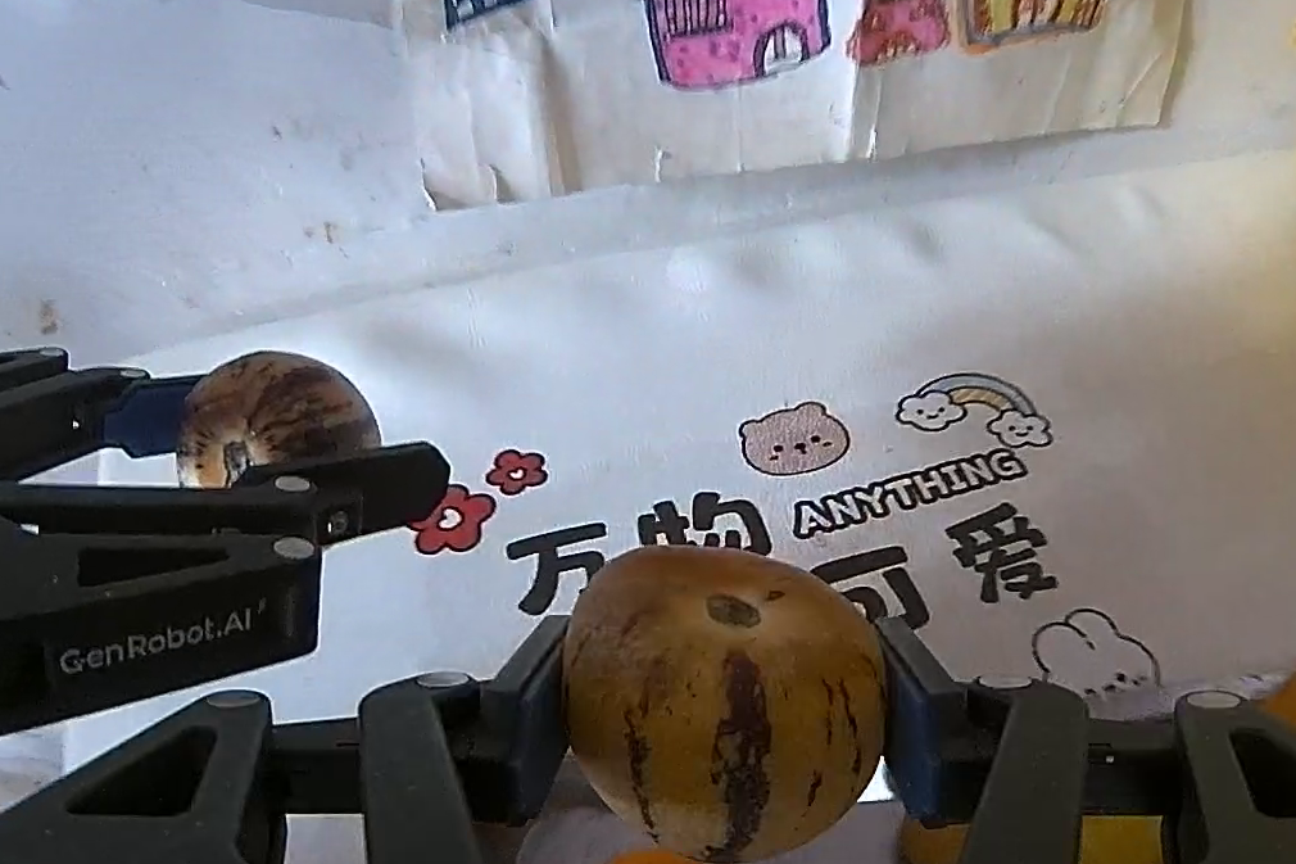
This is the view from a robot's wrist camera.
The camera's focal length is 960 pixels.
If this photo were flipped top to bottom, would the small brown round fruit at (261, 410) appear to the left or right of the large yellow fruit at (724, 688)?
=> left
Would the claim 'the large yellow fruit at (724, 688) sits to the left of the small brown round fruit at (261, 410) from the camera's view' be a mistake?
=> yes
If the large yellow fruit at (724, 688) and the small brown round fruit at (261, 410) were towed in a line straight toward the camera, would the small brown round fruit at (261, 410) be in front?
=> no
